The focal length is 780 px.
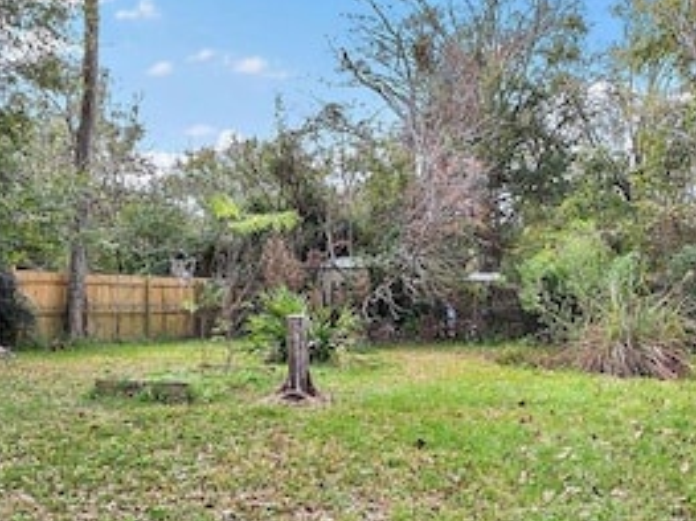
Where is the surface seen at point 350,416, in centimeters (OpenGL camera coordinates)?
(1, -144, -706)

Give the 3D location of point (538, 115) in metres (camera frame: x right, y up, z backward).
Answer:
(4.79, 3.65, -20.52)

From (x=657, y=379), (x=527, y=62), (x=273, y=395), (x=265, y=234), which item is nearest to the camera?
(x=273, y=395)

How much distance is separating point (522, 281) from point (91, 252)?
32.0 feet

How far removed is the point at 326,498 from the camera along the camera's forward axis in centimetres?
451

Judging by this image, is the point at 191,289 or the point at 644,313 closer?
the point at 644,313

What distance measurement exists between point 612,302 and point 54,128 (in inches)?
635

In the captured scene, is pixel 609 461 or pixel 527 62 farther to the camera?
pixel 527 62

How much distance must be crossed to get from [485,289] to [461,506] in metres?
13.2

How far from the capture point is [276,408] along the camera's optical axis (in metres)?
7.39

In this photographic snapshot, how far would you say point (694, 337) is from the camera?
42.3ft

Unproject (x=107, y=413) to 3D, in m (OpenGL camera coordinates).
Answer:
(-2.20, -1.40, -6.85)

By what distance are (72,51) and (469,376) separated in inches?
340

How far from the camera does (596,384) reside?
9871 millimetres

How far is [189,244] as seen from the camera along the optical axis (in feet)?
58.7

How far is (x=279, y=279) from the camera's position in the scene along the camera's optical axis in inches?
595

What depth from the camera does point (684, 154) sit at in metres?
16.8

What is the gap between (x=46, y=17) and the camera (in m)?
11.4

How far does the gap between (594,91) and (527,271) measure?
7.42 meters

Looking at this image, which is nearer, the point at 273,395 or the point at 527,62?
the point at 273,395

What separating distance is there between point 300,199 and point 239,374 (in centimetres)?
758

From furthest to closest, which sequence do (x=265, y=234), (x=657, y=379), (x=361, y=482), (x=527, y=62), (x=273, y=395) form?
(x=527, y=62)
(x=265, y=234)
(x=657, y=379)
(x=273, y=395)
(x=361, y=482)

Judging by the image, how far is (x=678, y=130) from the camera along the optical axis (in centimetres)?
1698
